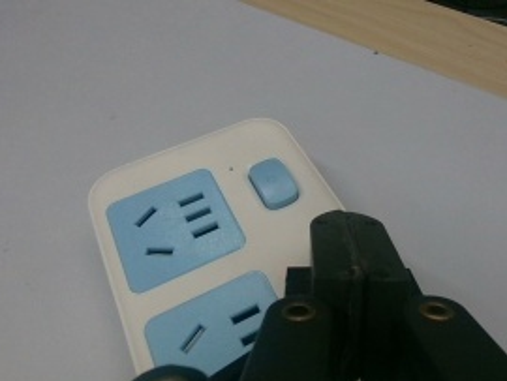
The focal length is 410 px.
I need the width of the blue switch at pixel (273,181). -> Close to 12 millimetres.
I want to know how far the blue switch at pixel (273,181) is from the camera. -> That's 127 millimetres.
I'd like the distance from the camera to the power strip at pixel (192,254). -> I'd say 115 millimetres.
